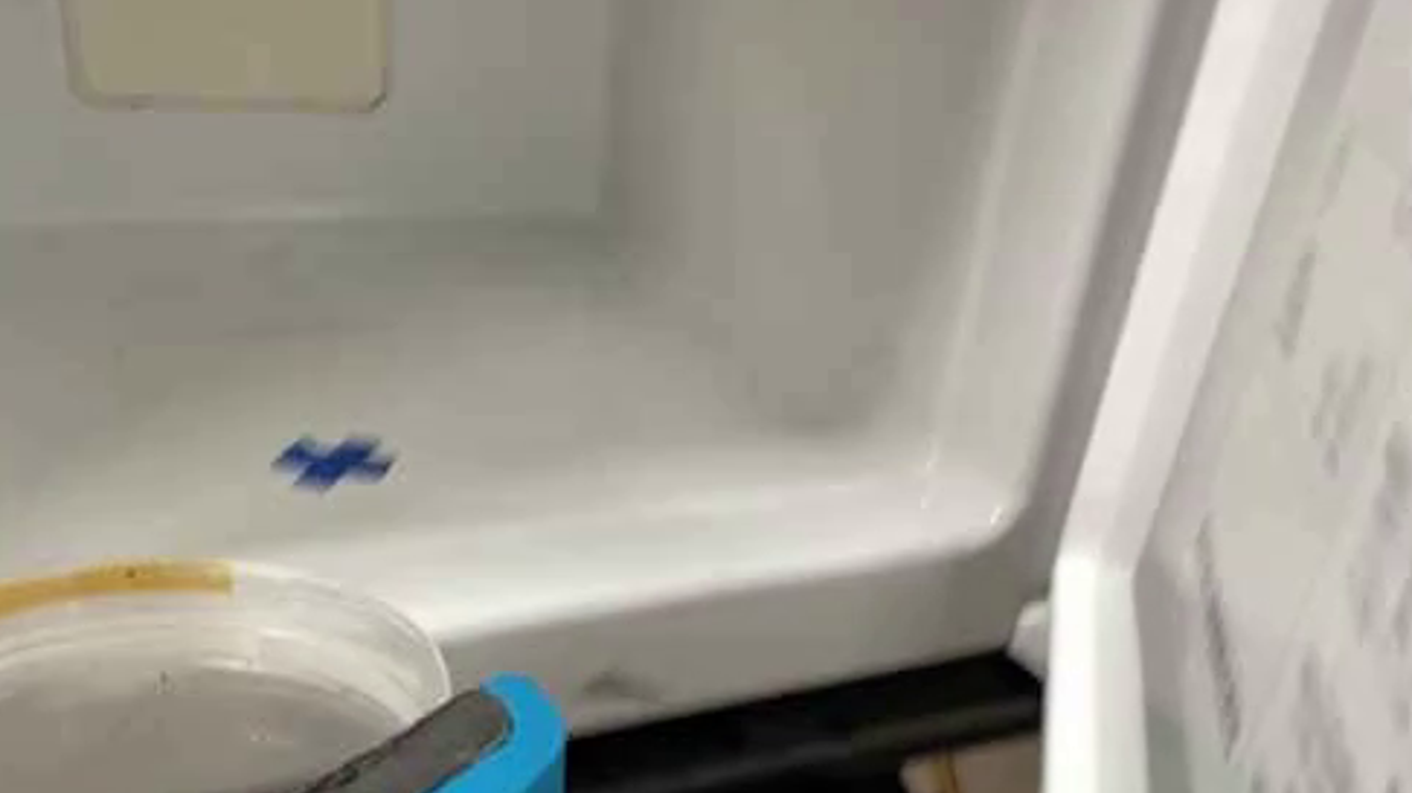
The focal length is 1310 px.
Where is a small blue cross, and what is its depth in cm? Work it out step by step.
Pixel: (332, 460)
Edges: (274, 464), (393, 464)
Span in the image = 393 - 274 = 119 px
True span ~ 2.7 cm
Distance = focal length * true span / span in the image = 1310 * 2.7 / 119 = 29.7 cm
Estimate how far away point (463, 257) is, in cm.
43.4
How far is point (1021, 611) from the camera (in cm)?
31.9
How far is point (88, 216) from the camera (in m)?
0.429
